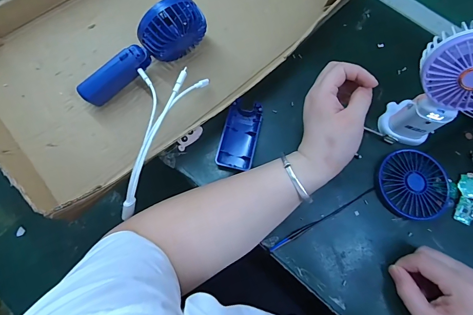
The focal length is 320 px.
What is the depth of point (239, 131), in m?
0.415
